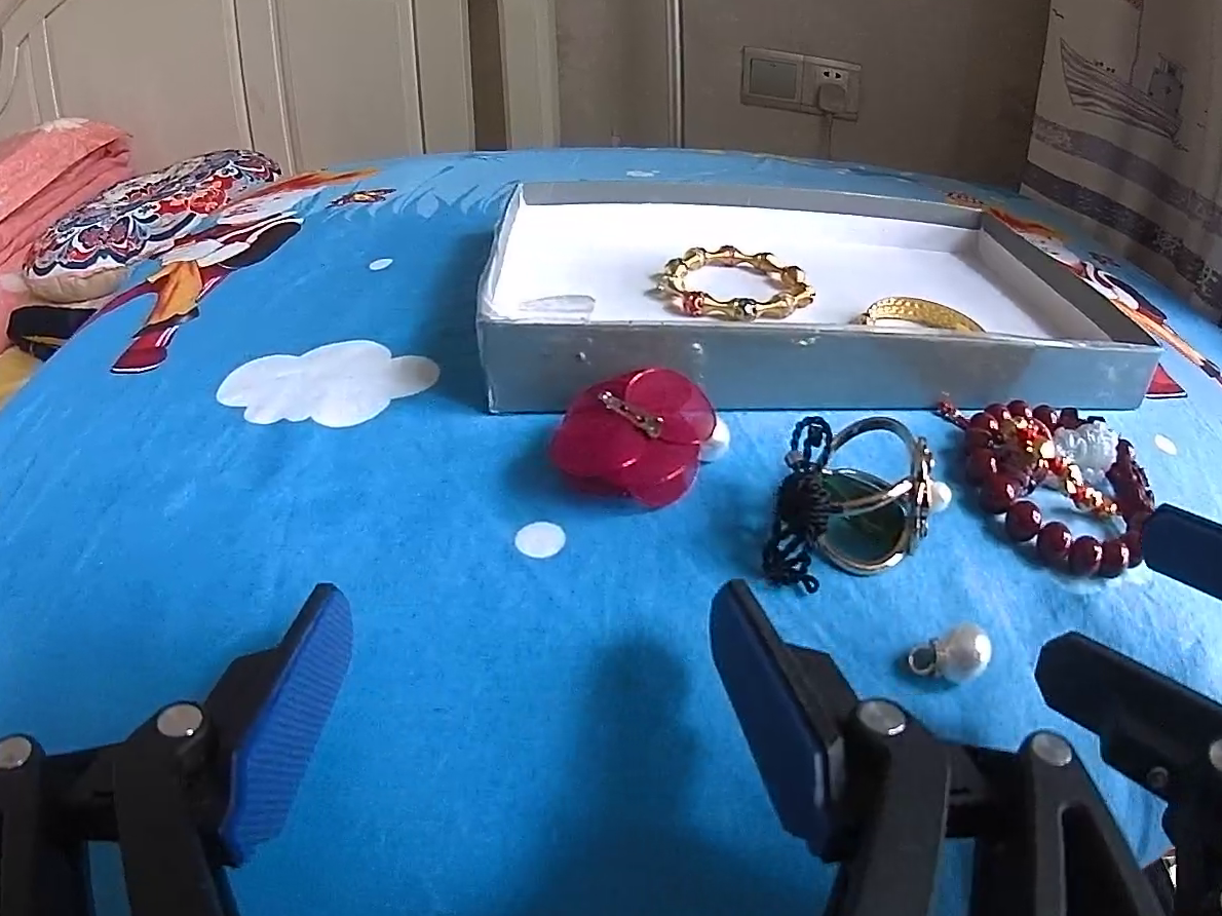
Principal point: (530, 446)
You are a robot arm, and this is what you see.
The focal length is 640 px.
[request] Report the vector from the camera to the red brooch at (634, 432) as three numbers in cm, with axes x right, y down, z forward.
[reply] (2.6, -0.1, 16.1)
